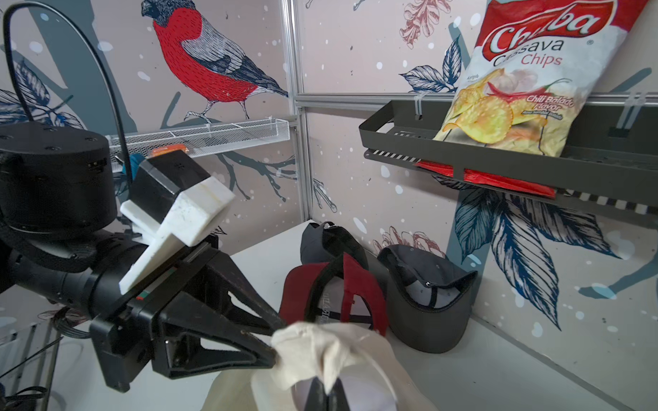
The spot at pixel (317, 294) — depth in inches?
~21.4 inches.
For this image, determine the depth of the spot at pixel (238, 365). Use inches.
~6.9 inches.
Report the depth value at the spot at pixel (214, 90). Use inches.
~26.5 inches.
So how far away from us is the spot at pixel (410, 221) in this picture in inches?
~25.9 inches.
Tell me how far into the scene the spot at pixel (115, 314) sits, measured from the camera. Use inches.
~5.7 inches.
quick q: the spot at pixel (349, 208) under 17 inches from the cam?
Nope.
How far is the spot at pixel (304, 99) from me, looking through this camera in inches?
~30.2 inches.
